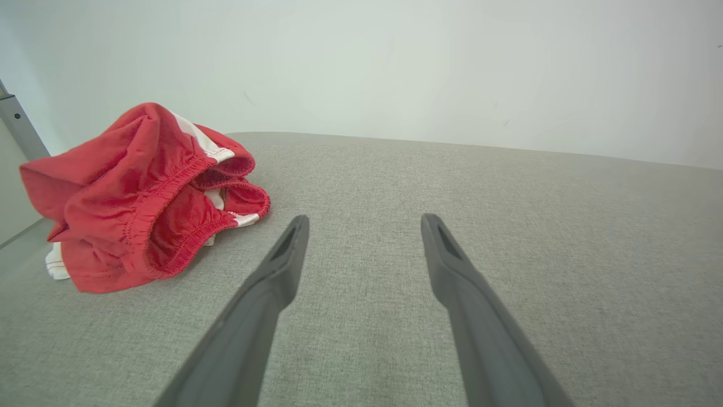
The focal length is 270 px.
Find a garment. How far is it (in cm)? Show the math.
Pixel: (139, 194)
Opposite edges: (107, 129), (180, 271)
Apparent size = √((180 − 107)² + (271 − 129)²) = 160 px
Real size ≈ 11.3 cm
Distance = focal length × real size ÷ apparent size = 270 × 11.3 ÷ 160 = 19.1 cm
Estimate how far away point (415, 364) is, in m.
0.171
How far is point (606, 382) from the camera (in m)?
0.161
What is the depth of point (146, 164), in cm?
19.4
